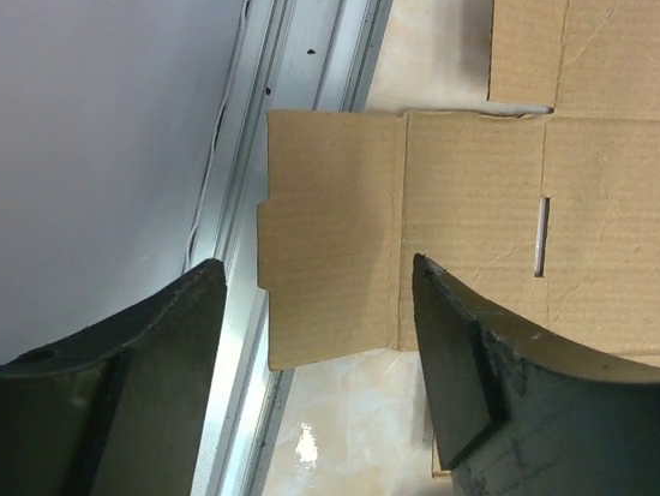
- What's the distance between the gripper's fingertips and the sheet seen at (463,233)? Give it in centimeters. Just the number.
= 6.0
